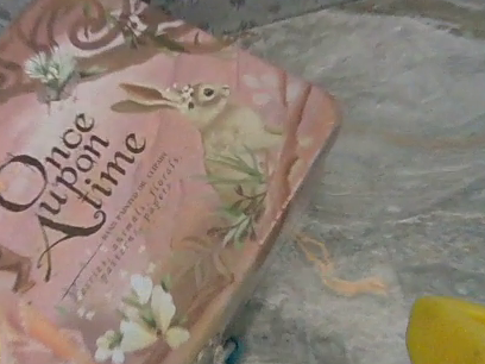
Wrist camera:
Left/right offset of the box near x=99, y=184 with respect to the end effector, in m? Just the number. Use signs: + is right.
=> -0.044
Approach-axis distance from fingertips to the box, please. In m, please. Just the number.
=> 0.111
